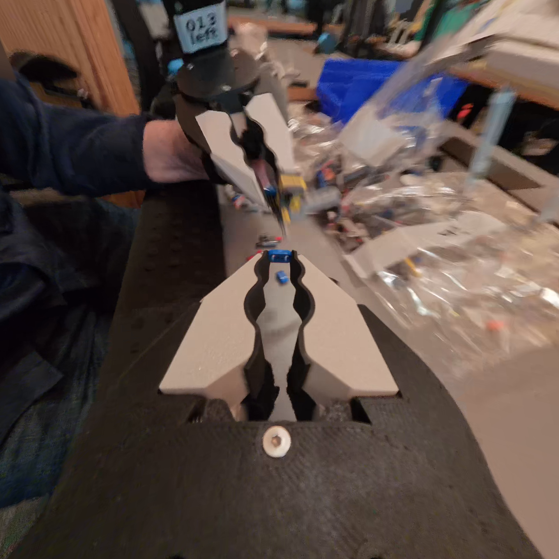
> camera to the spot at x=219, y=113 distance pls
19.2 cm.
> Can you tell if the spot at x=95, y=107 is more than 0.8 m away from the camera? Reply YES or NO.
NO.
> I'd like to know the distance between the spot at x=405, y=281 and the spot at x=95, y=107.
63.0 cm.
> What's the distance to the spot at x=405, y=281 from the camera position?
26.1 cm.
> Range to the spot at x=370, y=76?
65.6 cm.
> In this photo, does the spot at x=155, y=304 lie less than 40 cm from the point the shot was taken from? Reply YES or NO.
YES.
